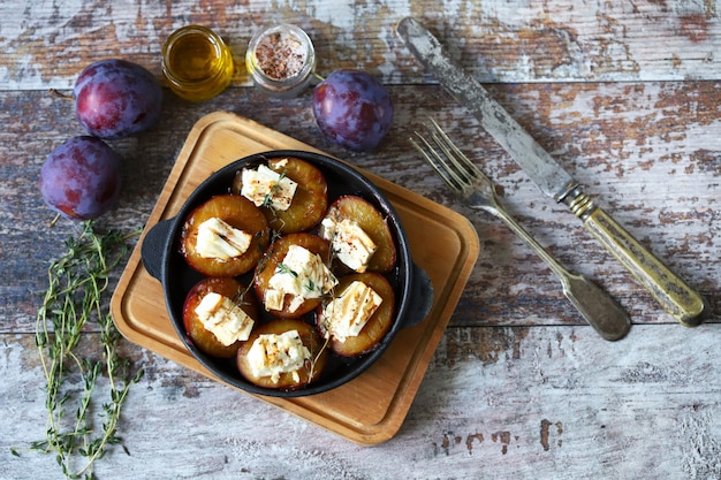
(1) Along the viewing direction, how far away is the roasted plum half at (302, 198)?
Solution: Roughly 582 mm from the viewpoint.
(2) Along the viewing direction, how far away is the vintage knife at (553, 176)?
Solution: Roughly 634 mm from the viewpoint.
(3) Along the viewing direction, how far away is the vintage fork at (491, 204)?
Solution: Roughly 636 mm from the viewpoint.
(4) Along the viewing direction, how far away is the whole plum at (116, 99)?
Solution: Roughly 607 mm from the viewpoint.
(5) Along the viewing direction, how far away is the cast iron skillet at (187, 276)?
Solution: Roughly 590 mm from the viewpoint.
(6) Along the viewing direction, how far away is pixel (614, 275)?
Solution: Roughly 650 mm from the viewpoint.
